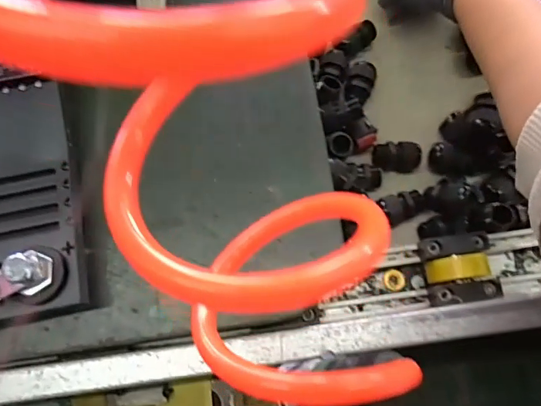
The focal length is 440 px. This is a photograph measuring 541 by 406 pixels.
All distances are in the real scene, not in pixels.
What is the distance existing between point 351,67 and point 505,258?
226mm

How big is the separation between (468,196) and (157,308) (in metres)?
0.261

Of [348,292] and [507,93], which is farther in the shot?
[348,292]

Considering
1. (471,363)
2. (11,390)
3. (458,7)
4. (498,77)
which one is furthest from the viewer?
(471,363)

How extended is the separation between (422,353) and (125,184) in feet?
3.586

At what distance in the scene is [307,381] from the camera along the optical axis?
0.436 ft

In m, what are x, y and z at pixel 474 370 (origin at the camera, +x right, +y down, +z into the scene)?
(0.458, 0.376, 1.003)

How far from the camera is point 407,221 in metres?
0.407

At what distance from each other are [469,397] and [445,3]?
928mm

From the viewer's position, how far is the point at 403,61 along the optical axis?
0.457 m

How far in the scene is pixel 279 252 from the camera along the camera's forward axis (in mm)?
318

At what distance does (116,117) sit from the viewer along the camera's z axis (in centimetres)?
33.3

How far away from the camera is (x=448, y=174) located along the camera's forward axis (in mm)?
405

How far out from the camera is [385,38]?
0.462 metres

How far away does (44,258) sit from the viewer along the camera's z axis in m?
0.289

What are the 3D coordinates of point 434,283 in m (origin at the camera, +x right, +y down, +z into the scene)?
(0.130, 0.064, 0.353)

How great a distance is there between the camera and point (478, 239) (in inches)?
14.01

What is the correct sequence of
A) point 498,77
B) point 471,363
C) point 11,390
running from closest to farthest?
1. point 11,390
2. point 498,77
3. point 471,363

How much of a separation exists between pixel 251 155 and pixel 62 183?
0.458ft

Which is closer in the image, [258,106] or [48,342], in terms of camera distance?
[48,342]

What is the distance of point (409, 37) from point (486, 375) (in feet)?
2.711

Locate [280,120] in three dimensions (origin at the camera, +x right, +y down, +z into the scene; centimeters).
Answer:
(0.8, -6.4, 34.8)
